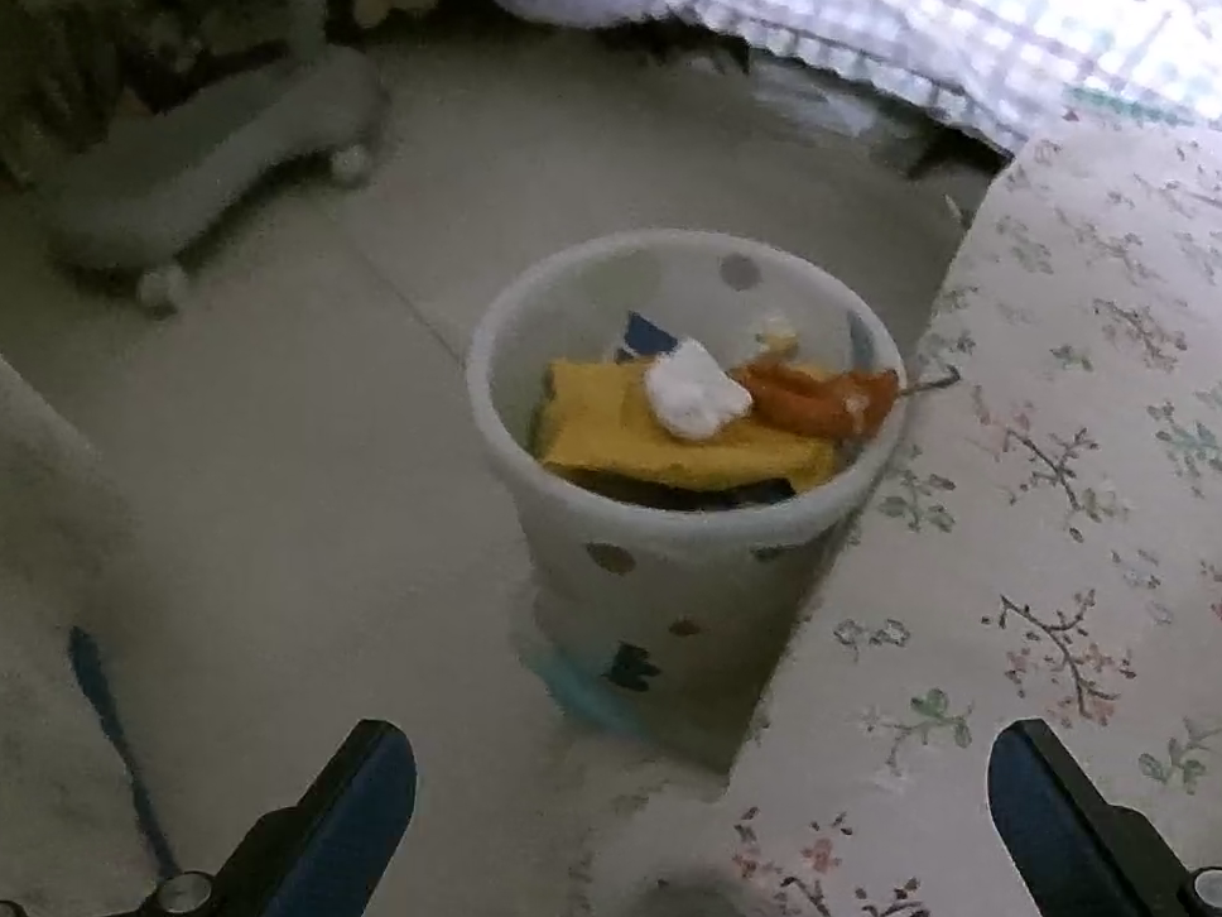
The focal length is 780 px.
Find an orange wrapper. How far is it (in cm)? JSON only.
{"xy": [813, 398], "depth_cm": 30.5}
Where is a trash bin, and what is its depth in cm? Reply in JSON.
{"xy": [592, 297], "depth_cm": 37.6}
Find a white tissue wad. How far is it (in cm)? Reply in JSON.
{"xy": [693, 398], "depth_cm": 29.1}
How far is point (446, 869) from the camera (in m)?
0.475
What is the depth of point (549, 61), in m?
1.205
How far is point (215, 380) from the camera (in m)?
0.716
